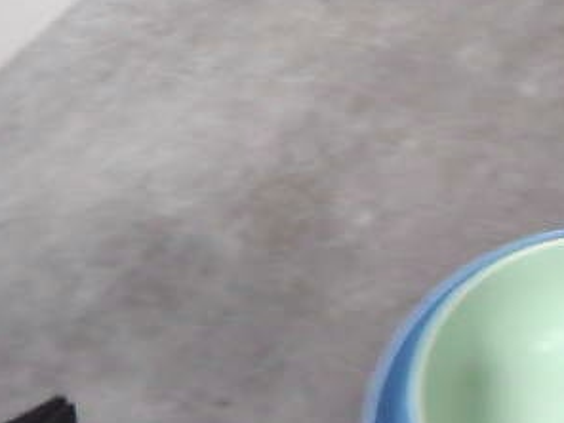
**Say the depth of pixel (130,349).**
53.1 cm

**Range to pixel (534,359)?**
39.7 cm

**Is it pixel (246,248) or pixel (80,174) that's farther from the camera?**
pixel (80,174)

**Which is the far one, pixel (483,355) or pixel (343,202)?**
pixel (343,202)

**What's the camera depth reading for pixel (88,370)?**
53.4 cm

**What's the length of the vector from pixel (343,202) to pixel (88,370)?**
18.3 cm

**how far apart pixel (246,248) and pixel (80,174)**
19.2 cm

